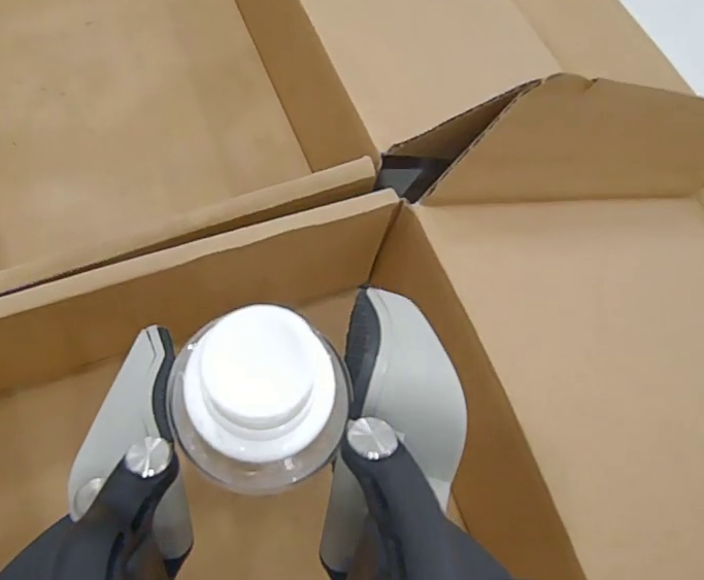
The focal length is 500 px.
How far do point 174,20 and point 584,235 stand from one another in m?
0.27

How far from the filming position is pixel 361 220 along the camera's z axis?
0.632 feet

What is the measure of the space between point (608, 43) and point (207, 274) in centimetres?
33.1

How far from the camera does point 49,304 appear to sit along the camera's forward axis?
0.539 ft

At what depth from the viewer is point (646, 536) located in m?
0.17

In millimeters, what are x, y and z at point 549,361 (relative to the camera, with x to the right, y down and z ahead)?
(69, 25, 182)

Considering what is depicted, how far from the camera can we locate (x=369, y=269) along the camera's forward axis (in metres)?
0.23

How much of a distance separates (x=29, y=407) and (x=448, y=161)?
0.700ft

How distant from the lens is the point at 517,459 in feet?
0.55

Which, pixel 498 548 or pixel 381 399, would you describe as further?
pixel 498 548

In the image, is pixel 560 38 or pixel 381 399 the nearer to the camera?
pixel 381 399

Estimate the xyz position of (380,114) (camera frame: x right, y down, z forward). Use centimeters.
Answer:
(1.1, -7.2, 21.2)

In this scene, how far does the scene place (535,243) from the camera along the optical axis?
0.21 meters

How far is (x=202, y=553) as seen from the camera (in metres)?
0.19

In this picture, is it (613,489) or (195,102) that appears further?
(195,102)

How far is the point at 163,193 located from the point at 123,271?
0.332 feet

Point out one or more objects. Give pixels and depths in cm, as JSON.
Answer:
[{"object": "box floor", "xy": [665, 446], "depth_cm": 18.8}]

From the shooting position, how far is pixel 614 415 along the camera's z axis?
184 mm
